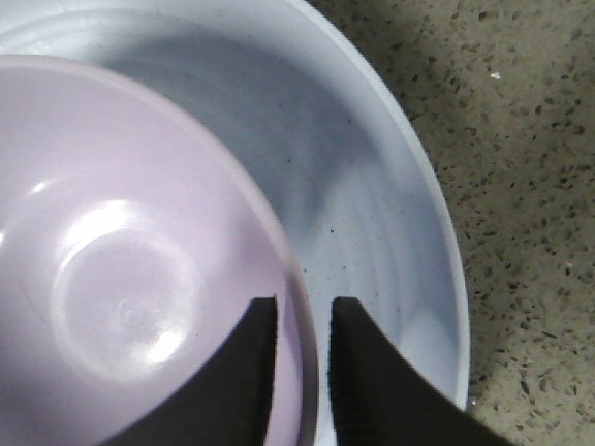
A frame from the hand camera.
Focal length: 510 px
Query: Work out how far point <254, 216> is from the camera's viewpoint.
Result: 110 millimetres
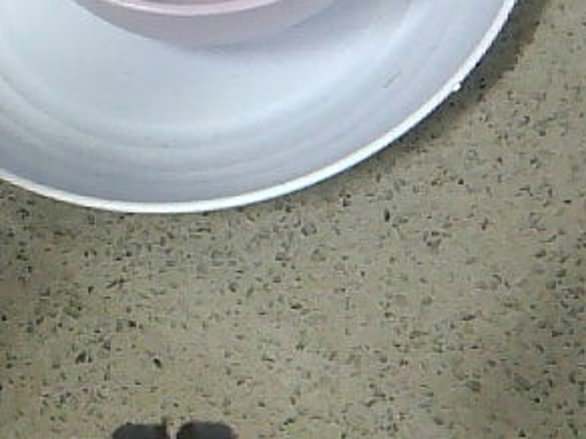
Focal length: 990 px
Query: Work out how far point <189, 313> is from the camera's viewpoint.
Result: 285 millimetres
